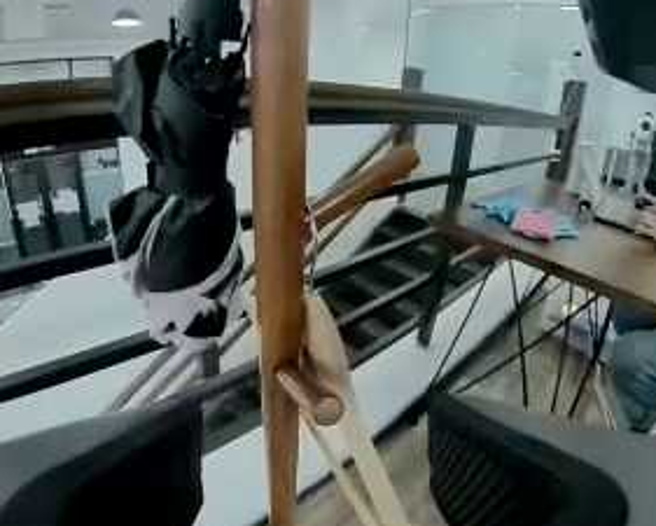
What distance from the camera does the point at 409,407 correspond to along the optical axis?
107.7 cm

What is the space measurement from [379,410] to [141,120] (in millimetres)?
1057

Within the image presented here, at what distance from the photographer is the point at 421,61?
401.8 cm

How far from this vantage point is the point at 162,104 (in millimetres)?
178

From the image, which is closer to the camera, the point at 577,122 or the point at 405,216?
the point at 577,122

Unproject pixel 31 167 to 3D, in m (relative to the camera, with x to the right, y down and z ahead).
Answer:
(-5.576, -1.688, 5.257)

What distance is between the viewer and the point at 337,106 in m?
0.613

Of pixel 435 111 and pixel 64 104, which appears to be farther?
pixel 435 111

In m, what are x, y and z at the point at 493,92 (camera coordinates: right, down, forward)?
(1.926, -1.926, 3.561)

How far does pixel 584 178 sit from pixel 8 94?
141.6 cm

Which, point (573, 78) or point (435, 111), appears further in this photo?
point (573, 78)

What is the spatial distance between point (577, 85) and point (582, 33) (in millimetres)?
1857

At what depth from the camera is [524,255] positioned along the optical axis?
26.53 inches

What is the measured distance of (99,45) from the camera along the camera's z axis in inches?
201.92

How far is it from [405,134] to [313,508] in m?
3.216

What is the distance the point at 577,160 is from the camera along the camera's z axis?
1.062 meters

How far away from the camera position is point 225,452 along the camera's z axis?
2.746ft

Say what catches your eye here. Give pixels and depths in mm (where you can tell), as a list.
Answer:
- coat rack [285,326]
- umbrella [185,167]: 198 mm
